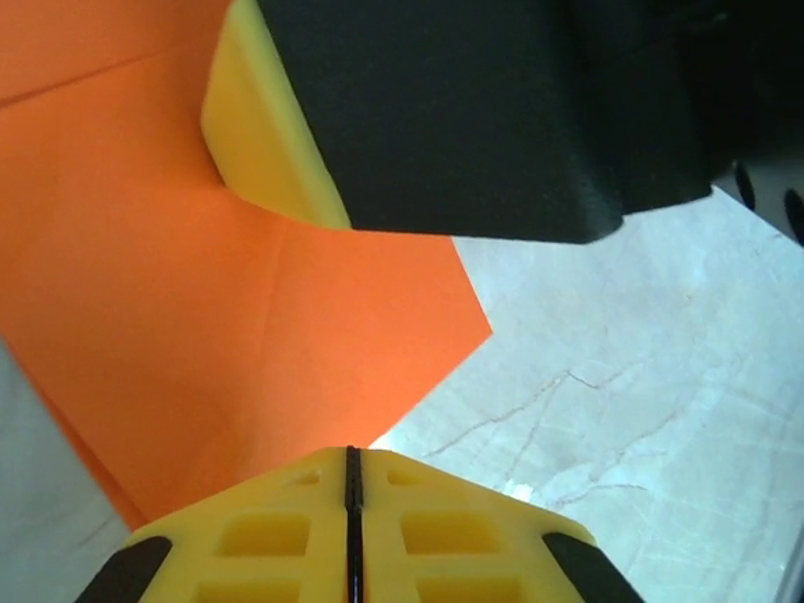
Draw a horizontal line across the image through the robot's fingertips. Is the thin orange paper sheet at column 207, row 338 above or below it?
The thin orange paper sheet at column 207, row 338 appears above the robot's fingertips in the image.
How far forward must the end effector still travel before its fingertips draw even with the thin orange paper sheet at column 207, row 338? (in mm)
Still 20mm.
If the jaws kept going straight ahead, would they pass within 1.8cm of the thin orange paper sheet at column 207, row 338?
no
